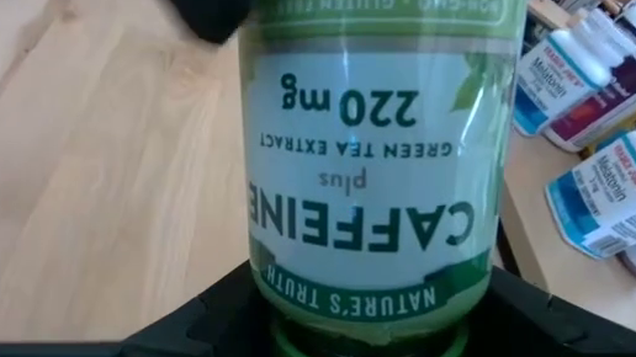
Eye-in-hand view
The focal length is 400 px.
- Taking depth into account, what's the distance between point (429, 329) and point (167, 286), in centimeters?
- 21.3 centimeters.
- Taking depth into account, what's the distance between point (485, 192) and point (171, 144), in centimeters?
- 28.2 centimeters.
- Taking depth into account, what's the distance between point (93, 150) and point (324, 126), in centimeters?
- 26.2 centimeters.
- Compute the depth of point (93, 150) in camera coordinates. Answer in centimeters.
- 27.2 centimeters.
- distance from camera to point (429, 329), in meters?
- 0.067 meters.
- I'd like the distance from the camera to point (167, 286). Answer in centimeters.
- 24.4 centimeters.
